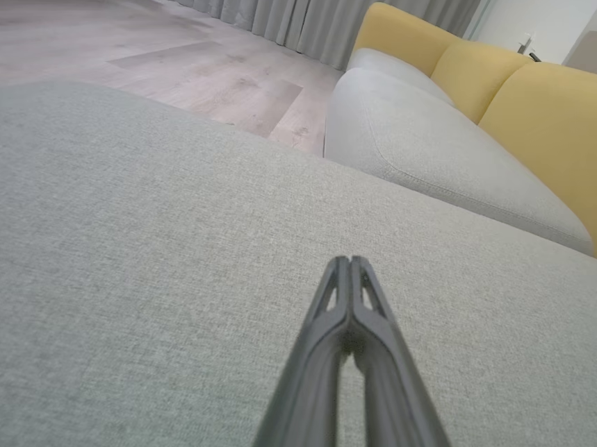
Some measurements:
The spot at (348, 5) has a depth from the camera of 3177 millimeters.
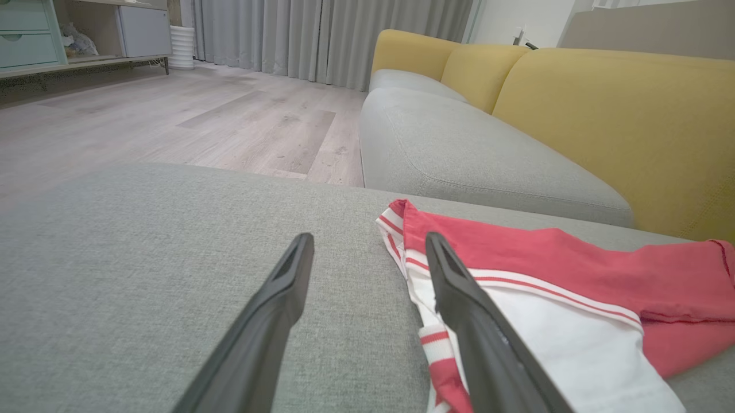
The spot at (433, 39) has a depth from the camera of 2426 millimeters.
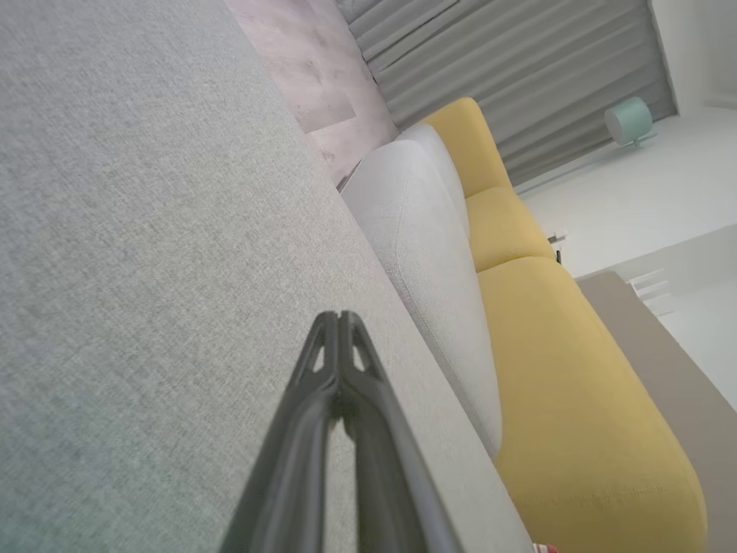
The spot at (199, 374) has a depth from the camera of 140 millimeters.
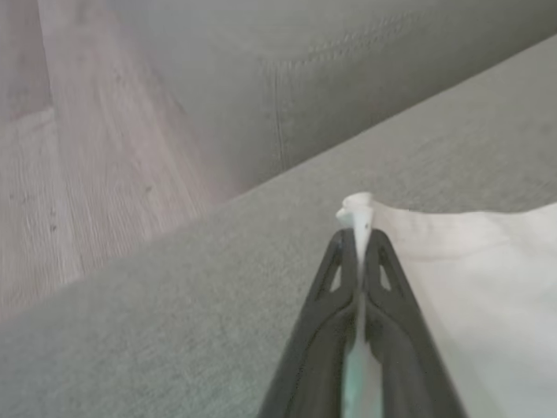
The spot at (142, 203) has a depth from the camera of 701 millimeters.
